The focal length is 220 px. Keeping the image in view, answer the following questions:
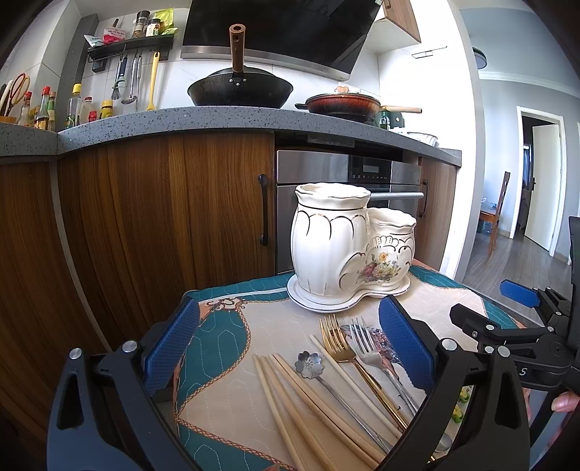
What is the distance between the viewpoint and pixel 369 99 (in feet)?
2.310

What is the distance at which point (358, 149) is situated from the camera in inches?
27.11

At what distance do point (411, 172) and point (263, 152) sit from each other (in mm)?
556

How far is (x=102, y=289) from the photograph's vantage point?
1.124 ft

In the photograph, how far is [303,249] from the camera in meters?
0.238

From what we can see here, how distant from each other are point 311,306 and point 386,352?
0.339 ft

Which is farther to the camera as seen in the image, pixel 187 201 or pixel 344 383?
pixel 187 201

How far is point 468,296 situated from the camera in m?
0.270

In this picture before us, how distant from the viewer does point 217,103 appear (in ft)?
1.842

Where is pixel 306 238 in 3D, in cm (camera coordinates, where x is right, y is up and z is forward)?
(2.0, -0.1, 23.3)

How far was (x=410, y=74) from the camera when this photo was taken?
0.935 meters

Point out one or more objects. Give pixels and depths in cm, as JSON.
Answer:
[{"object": "gold fork", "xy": [339, 341], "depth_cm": 22.2}, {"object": "silver fork", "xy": [364, 345], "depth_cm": 21.4}, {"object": "ceramic holder", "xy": [340, 249], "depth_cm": 22.2}, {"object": "flower-headed spoon", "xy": [309, 362], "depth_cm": 19.4}]

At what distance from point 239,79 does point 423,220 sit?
855 millimetres

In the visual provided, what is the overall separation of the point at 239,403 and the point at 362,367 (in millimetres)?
122

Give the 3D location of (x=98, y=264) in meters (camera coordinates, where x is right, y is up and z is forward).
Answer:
(-0.380, -0.054, 0.329)

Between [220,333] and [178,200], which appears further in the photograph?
[178,200]

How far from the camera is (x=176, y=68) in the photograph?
0.670 meters

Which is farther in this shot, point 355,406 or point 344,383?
point 344,383
